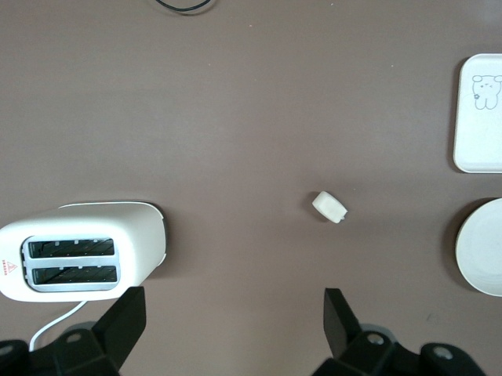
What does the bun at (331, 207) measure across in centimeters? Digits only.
4
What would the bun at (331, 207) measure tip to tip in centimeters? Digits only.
6
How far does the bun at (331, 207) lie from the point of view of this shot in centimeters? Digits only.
56
